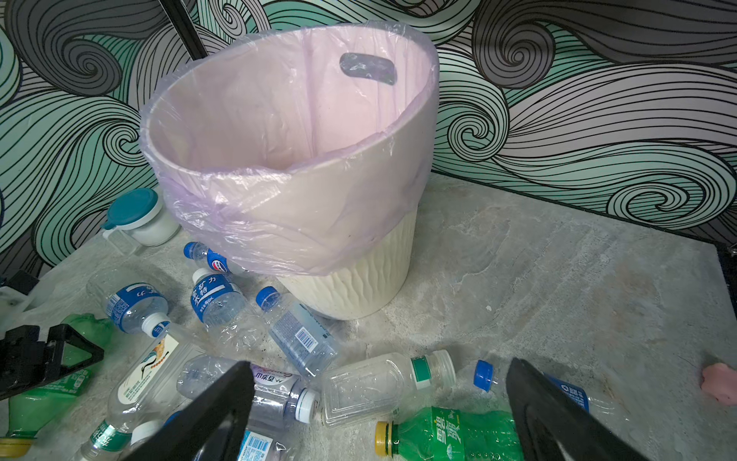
In this picture, the green bottle located at (x=443, y=434) is left of the gripper or right?
Answer:
Right.
After a 7.2 cm push forward along its pointing axis, is the end effector still shy of the green bottle located at (x=443, y=434)? Return a boolean.
Answer:
True
In the image seen by the wrist camera, must the arm shift upward or downward to aim at the green bottle located at (x=443, y=434)?
Answer:
Down.
